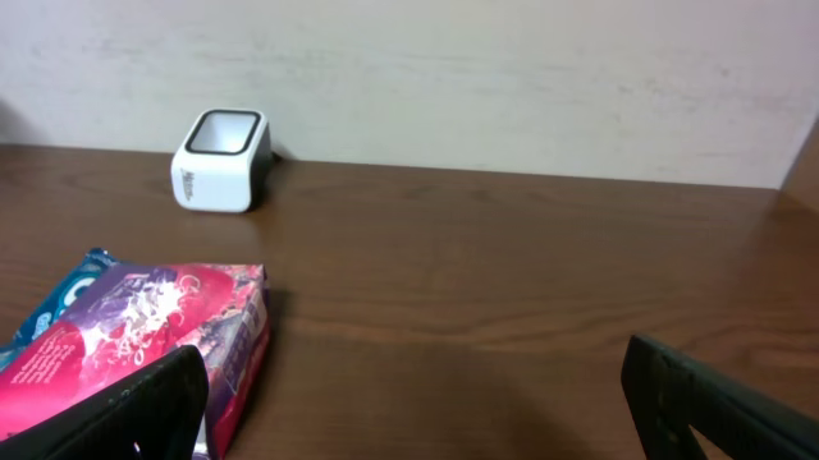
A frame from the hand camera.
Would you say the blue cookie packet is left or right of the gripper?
Easy: left.

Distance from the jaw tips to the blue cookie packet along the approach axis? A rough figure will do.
19 centimeters from the fingertips.

